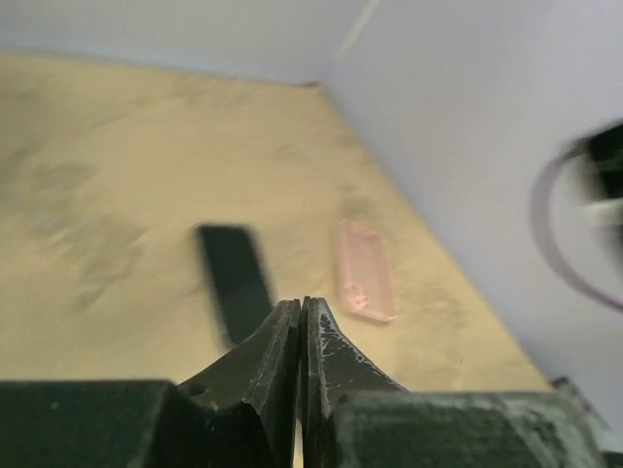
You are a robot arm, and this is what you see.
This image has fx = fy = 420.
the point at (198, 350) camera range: 38.0 centimetres.
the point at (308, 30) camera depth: 75.2 centimetres.
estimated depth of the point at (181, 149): 53.3 centimetres.
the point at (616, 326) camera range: 60.3 centimetres.
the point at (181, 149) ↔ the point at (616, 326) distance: 66.9 centimetres.
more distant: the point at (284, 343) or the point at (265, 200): The point at (265, 200).
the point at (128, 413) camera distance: 3.2 centimetres.
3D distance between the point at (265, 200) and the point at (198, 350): 23.6 centimetres.
